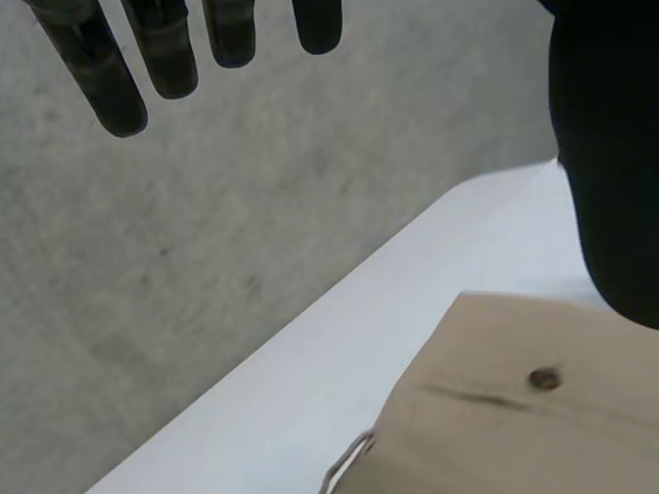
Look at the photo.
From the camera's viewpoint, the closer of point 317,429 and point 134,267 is point 317,429.
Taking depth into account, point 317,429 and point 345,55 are 567mm apart.
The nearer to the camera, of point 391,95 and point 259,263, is point 259,263.
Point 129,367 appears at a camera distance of 598mm.
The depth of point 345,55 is 807mm.
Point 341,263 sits 781mm from the camera.
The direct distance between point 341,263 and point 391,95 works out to 287mm.
